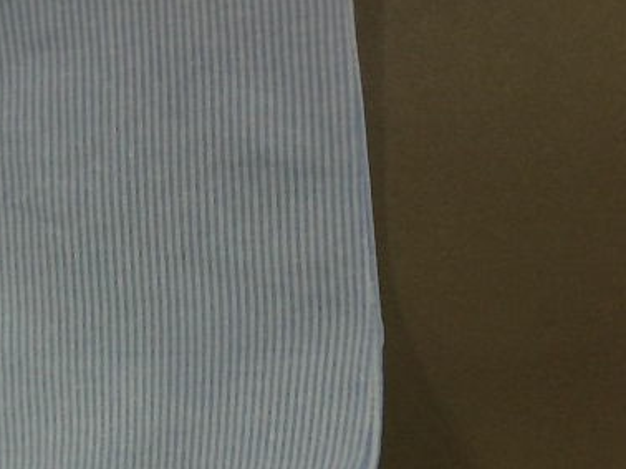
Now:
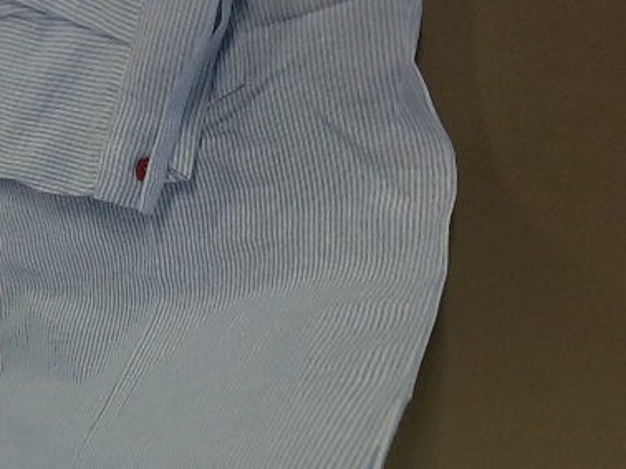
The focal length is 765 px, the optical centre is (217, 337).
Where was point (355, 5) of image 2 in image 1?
out of view
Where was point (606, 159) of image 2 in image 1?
[544, 177]
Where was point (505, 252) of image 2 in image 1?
[405, 305]
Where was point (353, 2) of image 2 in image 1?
out of view
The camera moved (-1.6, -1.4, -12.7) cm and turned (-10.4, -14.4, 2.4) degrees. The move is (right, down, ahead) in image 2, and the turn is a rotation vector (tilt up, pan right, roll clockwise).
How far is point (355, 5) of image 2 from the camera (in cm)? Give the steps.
In image 1: out of view, so can't triangulate
Depth ≈ 31.7 cm
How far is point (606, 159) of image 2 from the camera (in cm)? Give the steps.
In image 1: (544, 177)
Lens distortion: small
Without the rotation = (544, 177) rotated by (10.4, 14.4, -2.4) degrees = (826, -39)
Parallax in x = 826 − 606 = 220 px
Pixels from centre = 826 − 217 = 609 px
Depth = (focal length × move right − pixels from centre × move ahead) ÷ parallax = (765 × (-1.6) − 609 × (-12.7)) ÷ 220 = (-1224 − (-7734.3)) ÷ 220 = 6510.3 ÷ 220 = 29.6 cm
